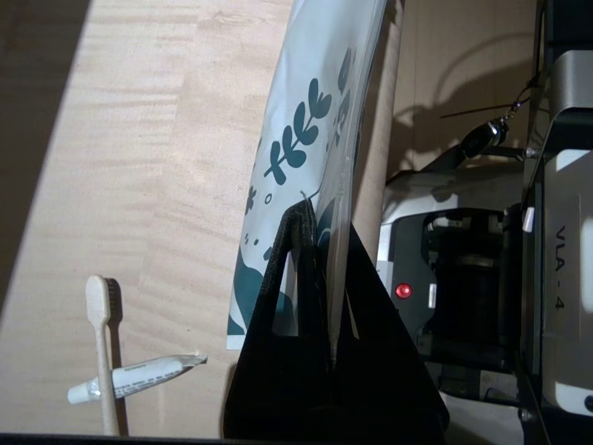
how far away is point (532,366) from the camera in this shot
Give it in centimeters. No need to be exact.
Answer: 31
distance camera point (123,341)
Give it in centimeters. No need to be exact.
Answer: 22
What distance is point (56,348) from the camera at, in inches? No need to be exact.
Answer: 9
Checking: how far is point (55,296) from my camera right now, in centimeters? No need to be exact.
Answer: 22
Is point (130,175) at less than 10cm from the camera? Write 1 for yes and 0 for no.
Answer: 0
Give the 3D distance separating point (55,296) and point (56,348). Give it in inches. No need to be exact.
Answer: 1
